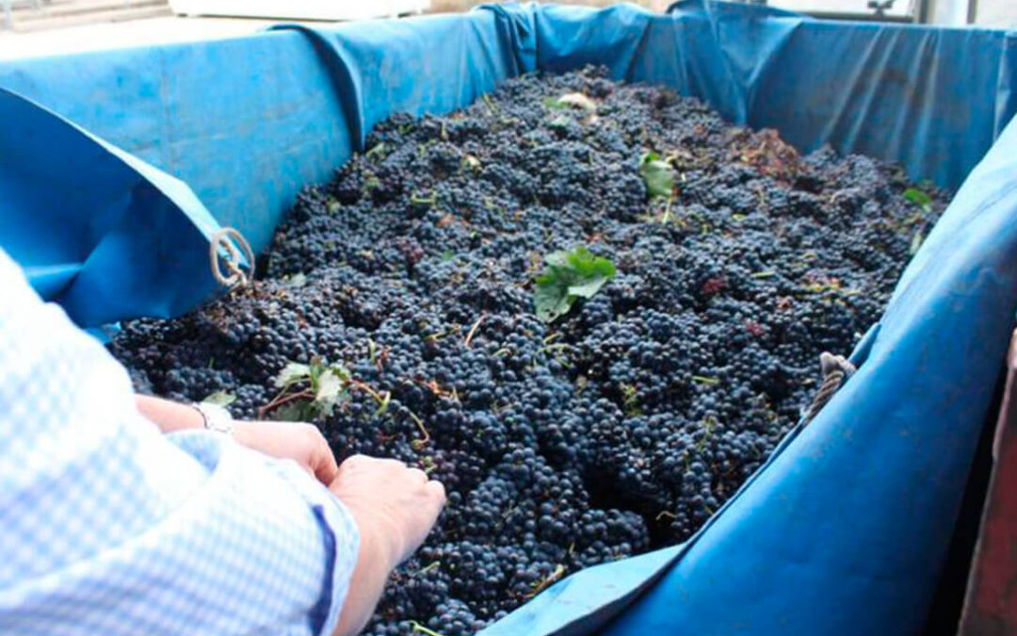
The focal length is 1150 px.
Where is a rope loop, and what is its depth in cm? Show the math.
Position in the image: (830, 381)
Edge pixels: (806, 423), (842, 356)
Apparent span = √((842 - 806)² + (423 - 356)²) = 76 px
Real span ≈ 12.0 cm
Distance = focal length · real span / apparent span = 1150 · 12.0 / 76 = 181.6 cm
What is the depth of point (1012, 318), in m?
1.509
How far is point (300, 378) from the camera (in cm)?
233.9
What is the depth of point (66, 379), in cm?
111.7
